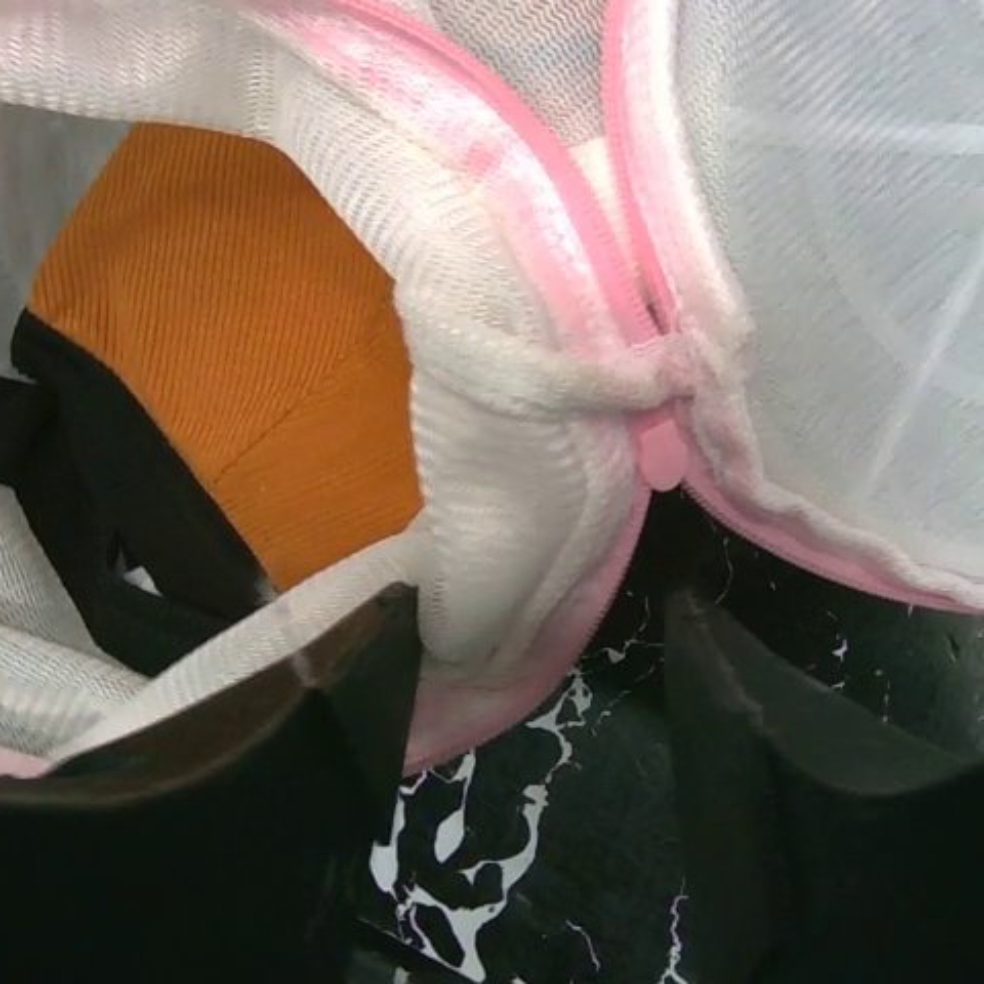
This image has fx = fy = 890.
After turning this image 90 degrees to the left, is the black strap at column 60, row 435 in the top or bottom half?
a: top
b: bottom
b: bottom
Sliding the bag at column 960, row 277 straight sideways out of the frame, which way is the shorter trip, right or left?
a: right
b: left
a: right
